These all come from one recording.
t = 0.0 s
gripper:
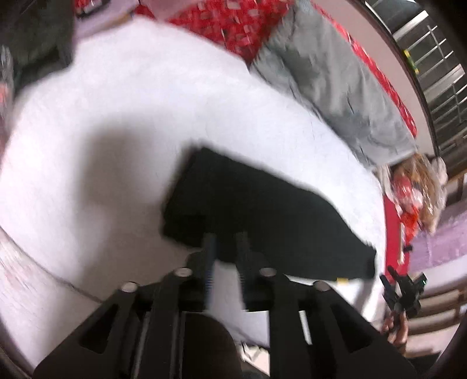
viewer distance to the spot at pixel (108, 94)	196 mm
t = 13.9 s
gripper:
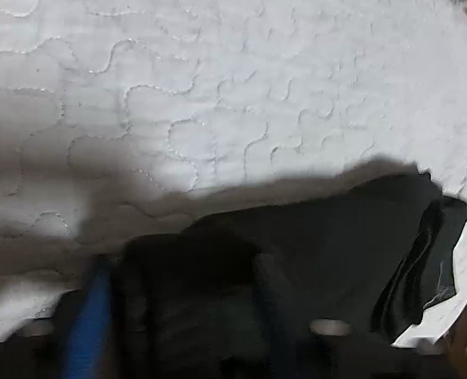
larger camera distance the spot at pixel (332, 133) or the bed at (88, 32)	the spot at pixel (332, 133)
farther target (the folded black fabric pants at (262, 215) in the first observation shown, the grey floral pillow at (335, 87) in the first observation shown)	the grey floral pillow
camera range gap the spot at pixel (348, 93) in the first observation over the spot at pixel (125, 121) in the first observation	149 mm
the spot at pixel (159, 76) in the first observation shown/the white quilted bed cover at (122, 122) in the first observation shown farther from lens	the spot at pixel (159, 76) in the first observation shown
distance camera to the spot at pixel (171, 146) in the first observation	216 mm
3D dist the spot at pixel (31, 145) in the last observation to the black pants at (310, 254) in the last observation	122 mm
